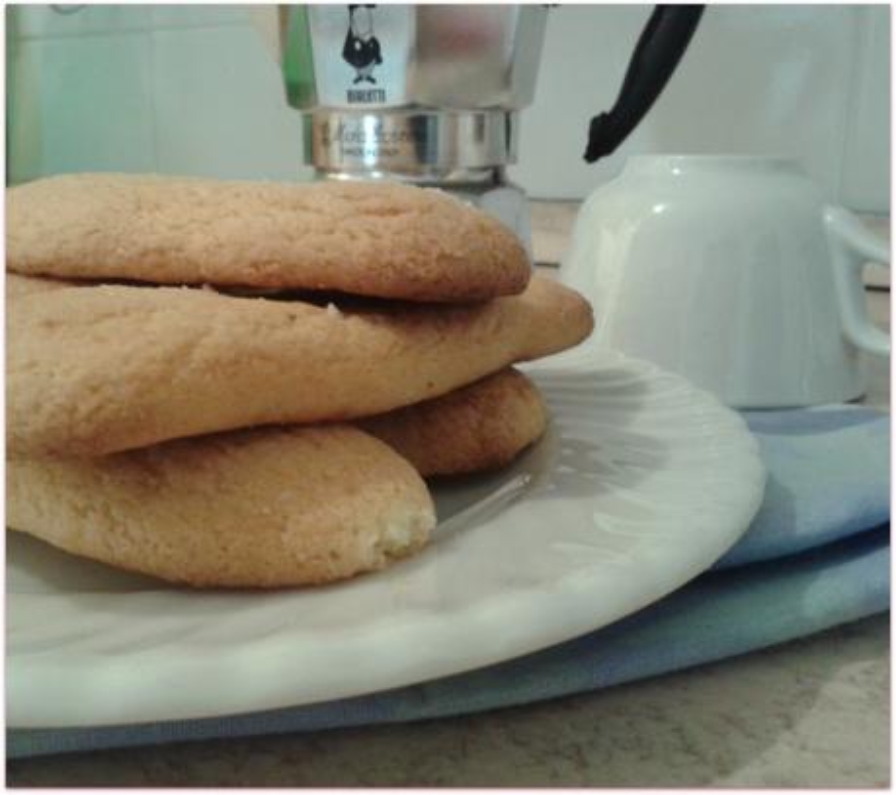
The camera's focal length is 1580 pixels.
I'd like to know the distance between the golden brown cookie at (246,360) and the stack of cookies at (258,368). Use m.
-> 0.003m
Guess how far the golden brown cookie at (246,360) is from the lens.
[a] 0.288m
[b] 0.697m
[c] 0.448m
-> [a]
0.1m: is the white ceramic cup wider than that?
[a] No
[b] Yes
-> [a]
